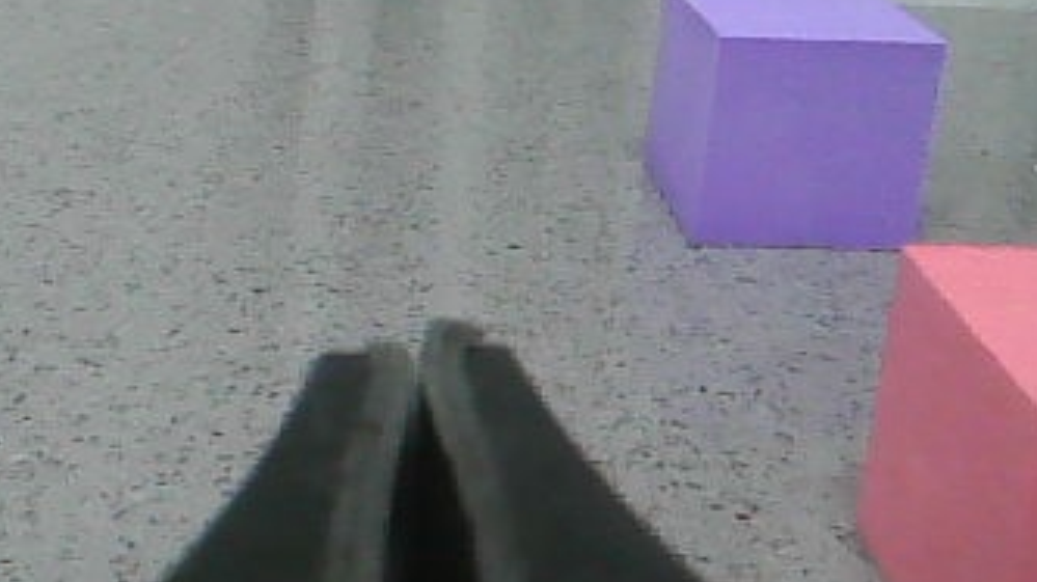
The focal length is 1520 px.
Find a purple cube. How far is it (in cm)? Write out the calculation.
Pixel: (798, 91)
Endpoints: (652, 104), (932, 125)
Span in the image = sqrt((932 - 652)^2 + (125 - 104)^2) = 281 px
Physical span ≈ 8.0 cm
Depth = focal length * physical span / span in the image = 1520 * 8.0 / 281 = 43.3 cm
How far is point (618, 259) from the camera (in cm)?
40.2
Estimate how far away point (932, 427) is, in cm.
25.8
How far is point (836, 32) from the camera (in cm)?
40.1
